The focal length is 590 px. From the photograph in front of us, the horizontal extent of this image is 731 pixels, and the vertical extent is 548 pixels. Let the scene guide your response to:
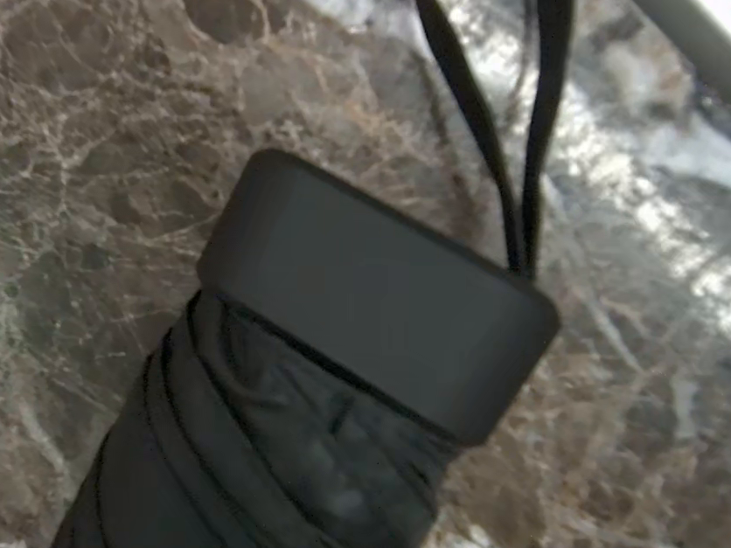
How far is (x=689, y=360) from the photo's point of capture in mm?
122

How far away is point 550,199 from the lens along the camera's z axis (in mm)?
118

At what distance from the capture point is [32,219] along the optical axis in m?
0.113

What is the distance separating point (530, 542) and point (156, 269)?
8.9 centimetres

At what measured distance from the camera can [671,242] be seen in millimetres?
120

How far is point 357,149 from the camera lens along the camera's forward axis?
0.116 metres

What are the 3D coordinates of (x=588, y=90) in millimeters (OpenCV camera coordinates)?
(35, -28, 118)

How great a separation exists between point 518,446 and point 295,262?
2.39 inches

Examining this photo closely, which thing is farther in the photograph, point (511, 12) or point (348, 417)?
point (511, 12)

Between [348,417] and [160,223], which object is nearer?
[348,417]

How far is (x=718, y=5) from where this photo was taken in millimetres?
118

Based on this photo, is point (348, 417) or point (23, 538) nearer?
point (348, 417)

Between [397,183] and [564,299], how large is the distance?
0.035m

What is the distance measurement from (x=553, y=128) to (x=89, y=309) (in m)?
0.093

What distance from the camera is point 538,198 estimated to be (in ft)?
0.382

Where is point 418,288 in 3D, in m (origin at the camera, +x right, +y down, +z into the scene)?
(0.006, 0.002, 0.087)

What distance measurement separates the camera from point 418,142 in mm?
117
